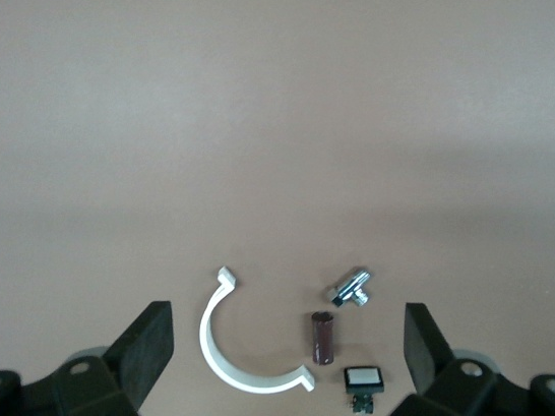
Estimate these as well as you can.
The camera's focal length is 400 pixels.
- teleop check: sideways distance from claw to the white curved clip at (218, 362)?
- left 4.6 in
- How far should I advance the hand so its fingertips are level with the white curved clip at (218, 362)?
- 13.2 in
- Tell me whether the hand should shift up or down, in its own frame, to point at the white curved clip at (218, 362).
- down
